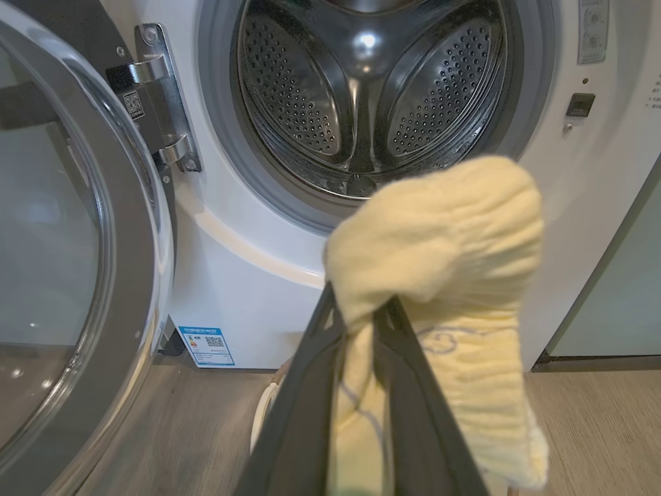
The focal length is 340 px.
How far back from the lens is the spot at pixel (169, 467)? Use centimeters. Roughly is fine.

~53 centimeters

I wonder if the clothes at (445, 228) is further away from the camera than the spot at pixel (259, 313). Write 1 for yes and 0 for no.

0

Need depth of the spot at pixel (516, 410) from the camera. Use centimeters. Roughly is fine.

~8 centimeters

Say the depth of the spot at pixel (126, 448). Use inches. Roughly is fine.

~22 inches

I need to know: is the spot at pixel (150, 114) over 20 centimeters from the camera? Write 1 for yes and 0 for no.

1

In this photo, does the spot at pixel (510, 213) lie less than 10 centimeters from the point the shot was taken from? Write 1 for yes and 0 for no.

1

